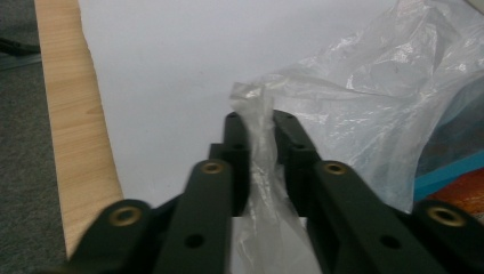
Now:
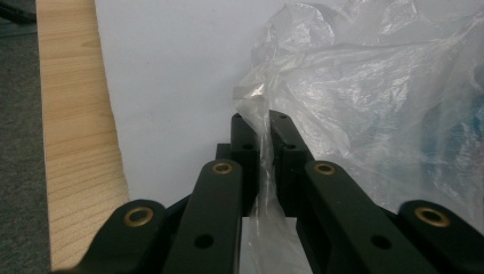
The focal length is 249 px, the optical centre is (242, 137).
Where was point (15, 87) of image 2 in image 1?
[16, 118]
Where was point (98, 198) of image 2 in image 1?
hidden
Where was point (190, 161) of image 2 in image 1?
hidden
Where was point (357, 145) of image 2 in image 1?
hidden
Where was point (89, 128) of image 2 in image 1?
[100, 193]
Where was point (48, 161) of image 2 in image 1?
[67, 228]
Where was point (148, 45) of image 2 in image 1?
[147, 112]
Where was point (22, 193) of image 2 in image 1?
[29, 223]
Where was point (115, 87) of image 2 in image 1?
[121, 156]
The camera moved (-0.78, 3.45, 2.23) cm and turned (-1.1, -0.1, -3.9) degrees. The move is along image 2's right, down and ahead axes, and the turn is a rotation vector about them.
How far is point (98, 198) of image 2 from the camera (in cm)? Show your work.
In image 1: hidden, so can't triangulate
Estimated depth ≈ 13.3 cm
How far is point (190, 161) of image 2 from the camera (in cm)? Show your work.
In image 1: hidden, so can't triangulate
Estimated depth ≈ 13.6 cm
